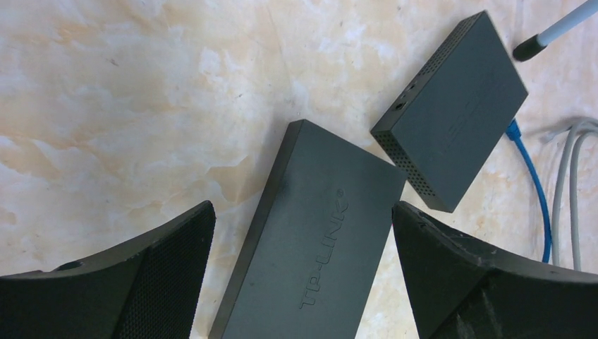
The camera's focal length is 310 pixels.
**depth check: the surface at [496, 64] vs the surface at [44, 123], which is farther
Reply in plain English.**
My answer is the surface at [496, 64].

**Tell me the distance from the camera to the surface at [9, 152]. Reply in plain English.**
It's about 15.6 centimeters away.

**Compared to the surface at [230, 128], how much farther from the lens is the surface at [437, 44]? Reply in plain English.**
by 7.9 centimeters

**How far back from the lens is the surface at [112, 145]? Reply in plain English.**
Its depth is about 17.5 centimeters.

